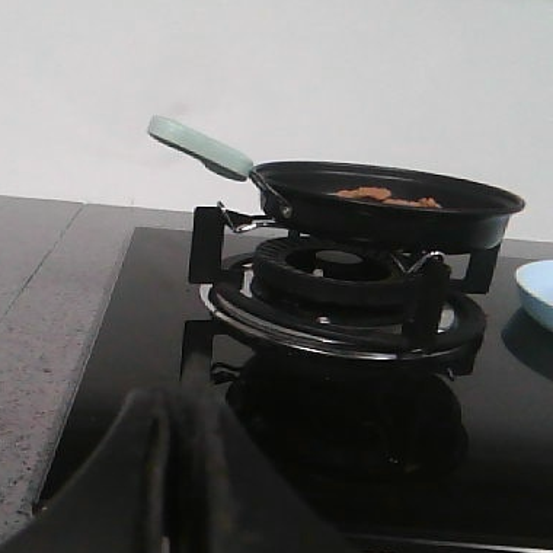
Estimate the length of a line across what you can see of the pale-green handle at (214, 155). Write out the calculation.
Physical size ≈ 6.4 cm
Edges: (148, 123), (250, 173)
Size in pixels = √((250 - 148)² + (173 - 123)²) = 114 px
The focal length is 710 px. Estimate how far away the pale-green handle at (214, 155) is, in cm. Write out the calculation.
Depth = focal length · physical size / size in pixels = 710 · 6.4 / 114 = 39.9 cm
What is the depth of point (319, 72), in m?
0.695
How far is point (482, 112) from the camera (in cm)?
70.3
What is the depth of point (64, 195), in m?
0.740
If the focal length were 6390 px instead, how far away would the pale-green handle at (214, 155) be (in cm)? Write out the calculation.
Depth = focal length · physical size / size in pixels = 6390 · 6.4 / 114 = 358.7 cm
